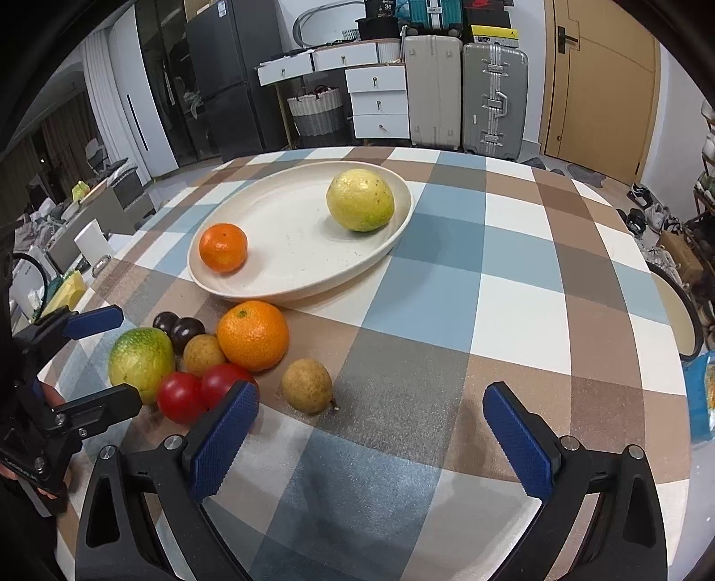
The vector from the big speckled green fruit at <141, 358> to the yellow-green round fruit at <360, 200> has a length of seven inches.
In reality, the yellow-green round fruit at <360, 200> is two inches wide.
The depth of the big speckled green fruit at <141, 358> is four inches.
As far as I can tell, the yellow-green round fruit at <360, 200> is seven inches from the camera.
In camera coordinates, the mandarin at <222, 247> has a depth of seven inches.
